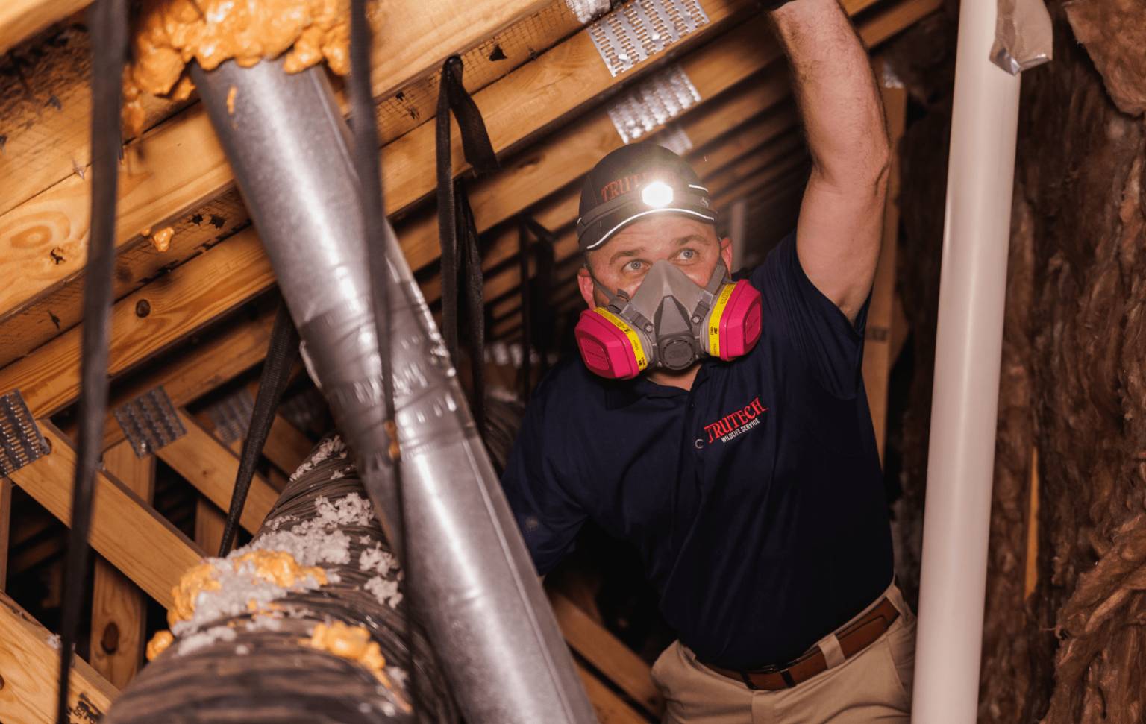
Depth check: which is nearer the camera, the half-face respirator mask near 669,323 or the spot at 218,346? The half-face respirator mask near 669,323
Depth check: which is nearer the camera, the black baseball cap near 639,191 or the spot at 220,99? The spot at 220,99
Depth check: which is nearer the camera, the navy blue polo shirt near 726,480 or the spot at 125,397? The navy blue polo shirt near 726,480
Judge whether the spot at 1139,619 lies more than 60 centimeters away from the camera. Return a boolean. True
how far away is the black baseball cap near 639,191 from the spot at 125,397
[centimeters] Approximately 79.5 centimeters
